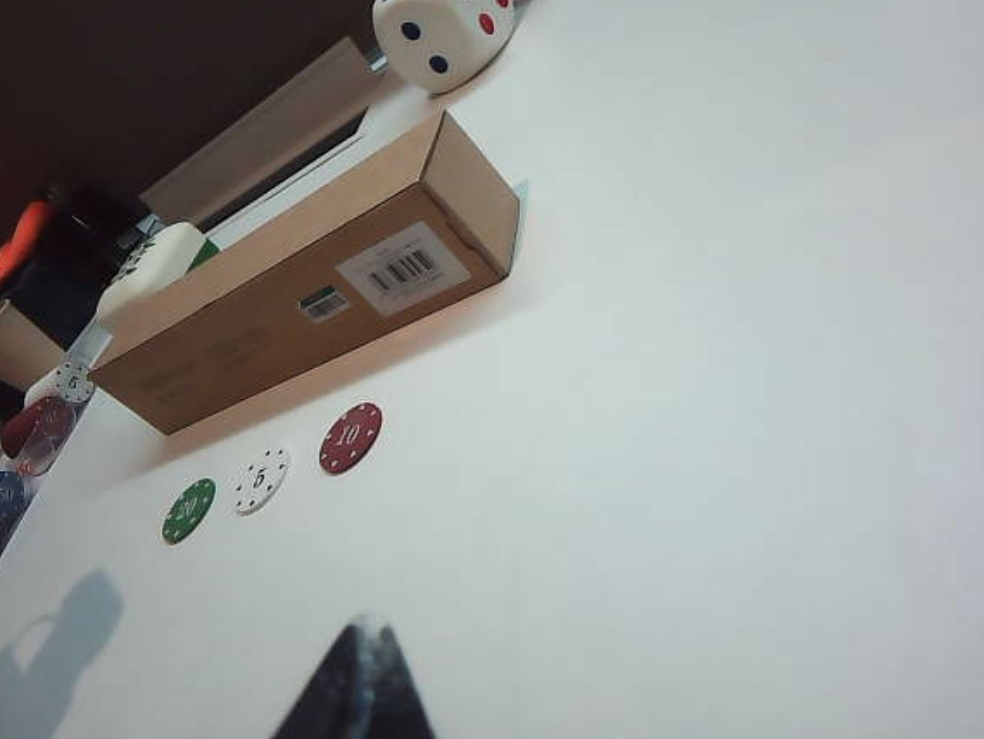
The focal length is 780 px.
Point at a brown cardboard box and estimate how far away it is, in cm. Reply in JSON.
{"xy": [410, 230], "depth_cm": 37.1}
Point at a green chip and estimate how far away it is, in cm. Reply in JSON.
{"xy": [195, 501], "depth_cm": 44.0}
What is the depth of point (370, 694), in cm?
9.4
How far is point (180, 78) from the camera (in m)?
0.862
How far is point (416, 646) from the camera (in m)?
0.264
